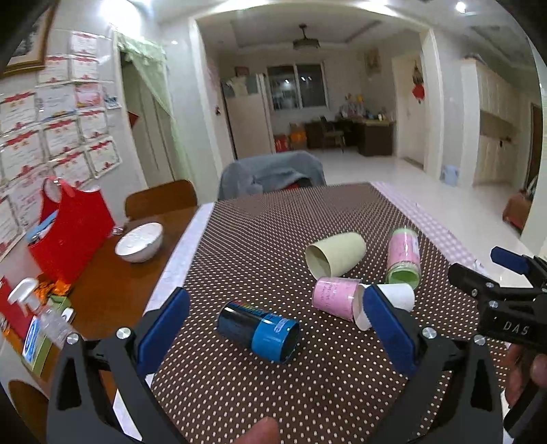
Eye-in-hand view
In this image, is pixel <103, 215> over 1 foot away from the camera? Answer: yes
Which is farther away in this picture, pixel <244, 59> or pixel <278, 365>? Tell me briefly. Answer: Pixel <244, 59> is further.
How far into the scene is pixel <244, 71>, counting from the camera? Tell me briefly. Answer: Approximately 10.3 feet.
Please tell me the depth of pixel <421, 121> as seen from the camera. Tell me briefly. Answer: Around 8.7 feet.
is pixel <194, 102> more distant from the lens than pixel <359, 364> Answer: yes
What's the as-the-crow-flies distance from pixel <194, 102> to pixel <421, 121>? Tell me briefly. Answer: Best guess: 11.7 feet.
